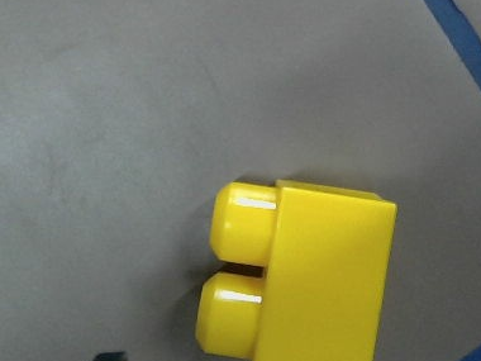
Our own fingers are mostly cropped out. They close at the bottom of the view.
What's the camera's distance to the yellow block at (304,321) (centimeters)? Round it. Leave out the unit.
=> 18
